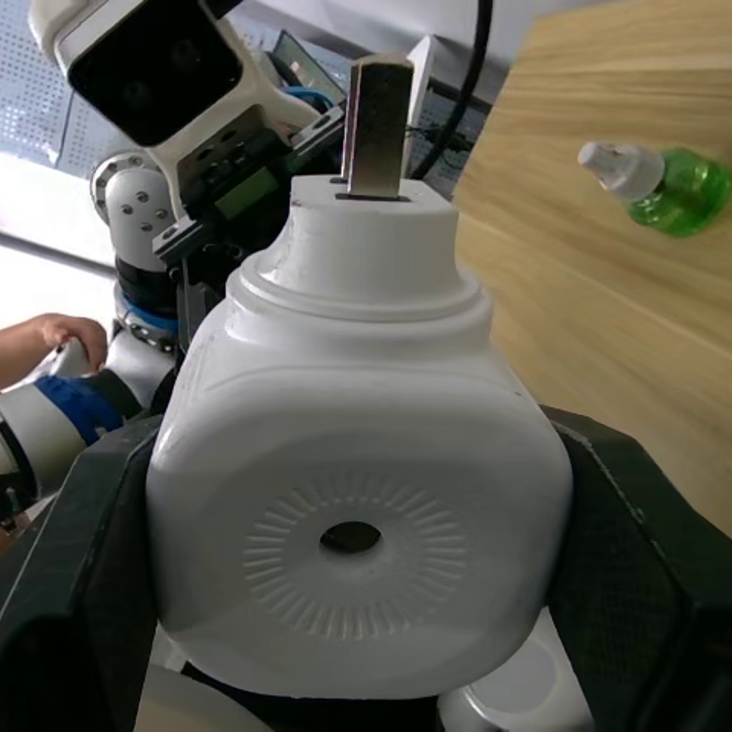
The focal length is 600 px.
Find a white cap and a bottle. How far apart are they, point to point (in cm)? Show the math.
White cap: pixel (630, 171), depth: about 33.4 cm
Bottle: pixel (674, 191), depth: about 33.8 cm
Offset in the image plane: about 3.0 cm
Depth offset = 33.8 - 33.4 = 0.4 cm
Total distance = sqrt(offset in the image plane^2 + depth offset^2) = sqrt(3.0^2 + 0.4^2) = 3.0 cm
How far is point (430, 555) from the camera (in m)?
0.080
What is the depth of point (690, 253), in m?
0.359
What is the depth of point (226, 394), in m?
0.070
